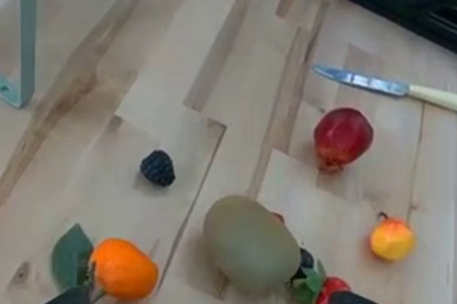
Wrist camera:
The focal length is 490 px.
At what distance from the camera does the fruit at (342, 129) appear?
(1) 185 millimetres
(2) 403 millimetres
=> (2)
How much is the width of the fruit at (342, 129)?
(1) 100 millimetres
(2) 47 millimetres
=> (2)
